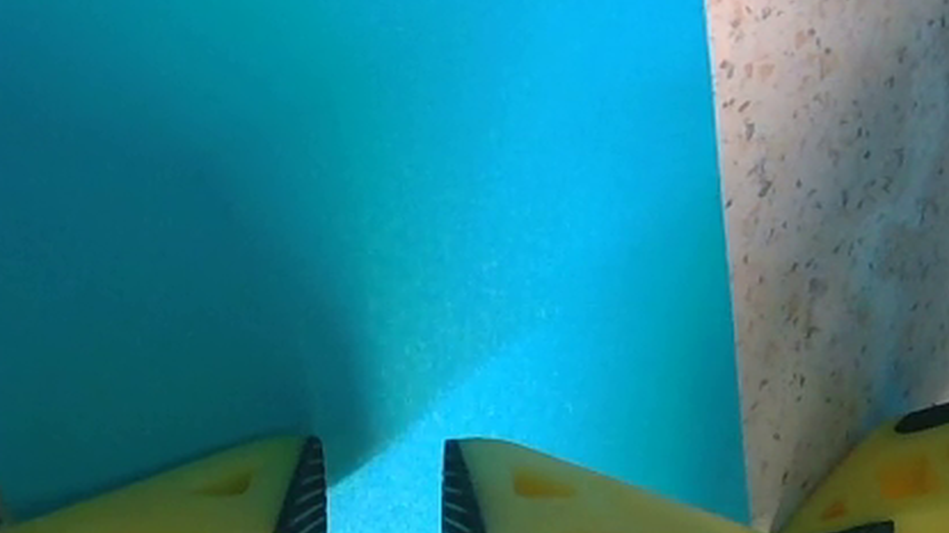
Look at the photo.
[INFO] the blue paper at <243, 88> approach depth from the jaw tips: 0.6 centimeters.
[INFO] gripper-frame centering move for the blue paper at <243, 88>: 1.3 centimeters to the left; 4.2 centimeters up.
